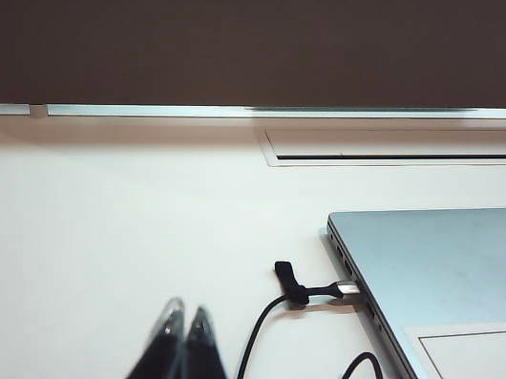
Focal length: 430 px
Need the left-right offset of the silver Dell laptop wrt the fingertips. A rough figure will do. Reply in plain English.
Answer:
17 centimetres right, more or less.
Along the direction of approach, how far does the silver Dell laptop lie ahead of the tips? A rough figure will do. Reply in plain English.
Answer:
Looks like 18 centimetres.
